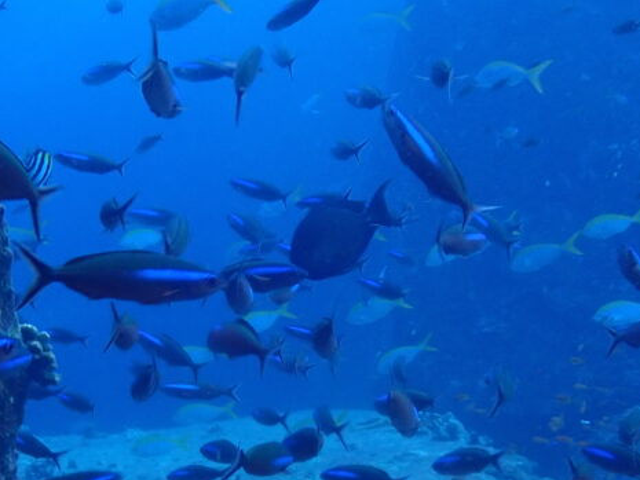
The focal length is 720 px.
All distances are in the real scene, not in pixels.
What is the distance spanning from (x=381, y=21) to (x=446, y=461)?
5809 cm

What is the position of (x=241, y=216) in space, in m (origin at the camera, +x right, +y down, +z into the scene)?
(-1.06, -0.29, 9.51)

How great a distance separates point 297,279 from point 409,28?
24894mm

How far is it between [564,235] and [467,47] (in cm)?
839

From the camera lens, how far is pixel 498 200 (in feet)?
80.4

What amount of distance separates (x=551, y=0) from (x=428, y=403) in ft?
71.0

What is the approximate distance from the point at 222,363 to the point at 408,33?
17.5m

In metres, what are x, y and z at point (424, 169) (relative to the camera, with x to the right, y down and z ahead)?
(0.53, -0.35, 4.09)

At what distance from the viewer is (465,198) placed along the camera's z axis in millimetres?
4186

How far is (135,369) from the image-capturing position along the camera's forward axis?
22.9 ft

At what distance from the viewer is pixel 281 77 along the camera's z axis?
80.9m

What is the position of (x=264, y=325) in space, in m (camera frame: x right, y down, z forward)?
(-1.05, 1.60, 13.27)

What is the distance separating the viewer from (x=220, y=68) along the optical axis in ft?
29.2

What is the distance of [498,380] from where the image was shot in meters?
8.84

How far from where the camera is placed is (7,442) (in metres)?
5.71

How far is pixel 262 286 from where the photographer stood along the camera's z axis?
5529 mm

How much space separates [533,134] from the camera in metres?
24.1
